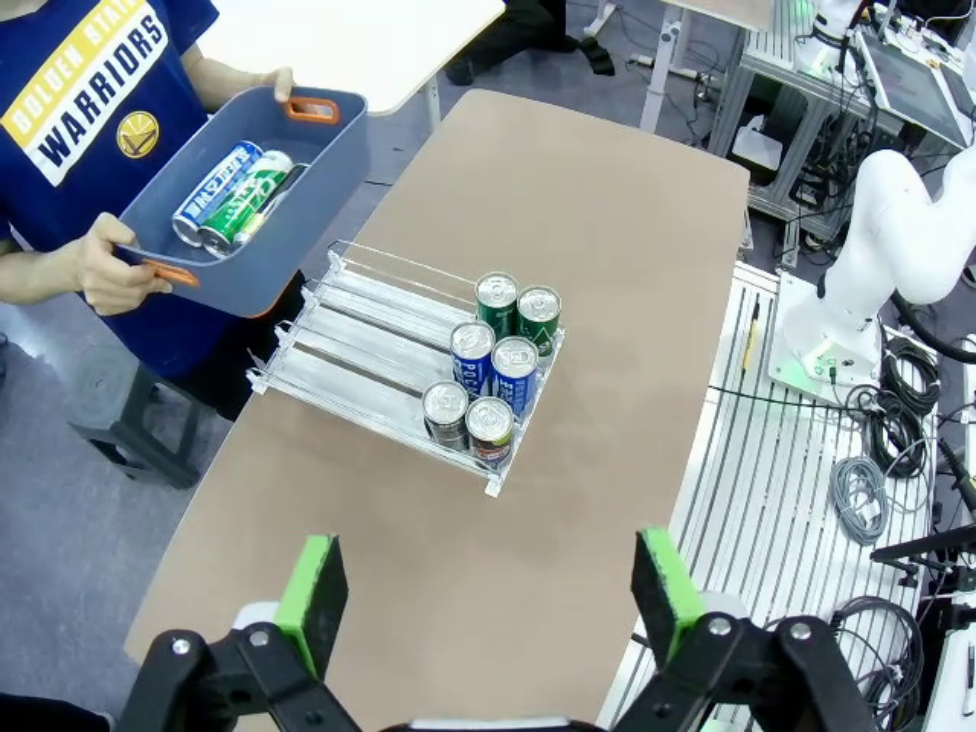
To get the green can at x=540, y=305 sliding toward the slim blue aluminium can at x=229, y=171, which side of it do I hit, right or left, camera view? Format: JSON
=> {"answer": "right"}
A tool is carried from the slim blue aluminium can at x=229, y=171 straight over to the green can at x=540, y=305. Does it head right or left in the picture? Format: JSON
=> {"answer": "right"}
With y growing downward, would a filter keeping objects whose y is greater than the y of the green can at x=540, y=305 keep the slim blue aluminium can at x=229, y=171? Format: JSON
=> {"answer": "no"}
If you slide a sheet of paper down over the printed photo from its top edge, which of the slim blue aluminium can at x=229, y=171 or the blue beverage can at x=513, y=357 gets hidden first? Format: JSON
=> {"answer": "the slim blue aluminium can"}
